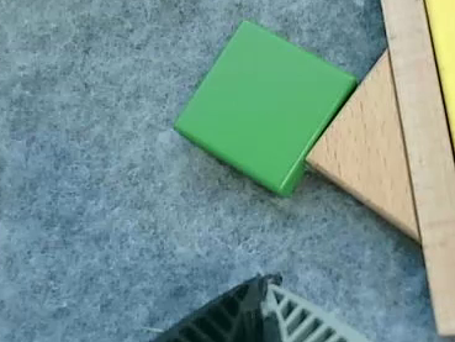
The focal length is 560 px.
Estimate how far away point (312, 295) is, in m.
0.14
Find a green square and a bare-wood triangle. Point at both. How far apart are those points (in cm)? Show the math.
Green square: at (269, 105), depth ≈ 14.5 cm
Bare-wood triangle: at (374, 150), depth ≈ 13.8 cm
Gap across the image ≈ 2.9 cm
Depth gap = 14.5 − 13.8 = 0.7 cm
Distance = √(gap across the image² + depth gap²) = √(2.9² + 0.7²) = 3.0 cm
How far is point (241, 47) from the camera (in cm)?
15.0
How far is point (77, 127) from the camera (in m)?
0.17
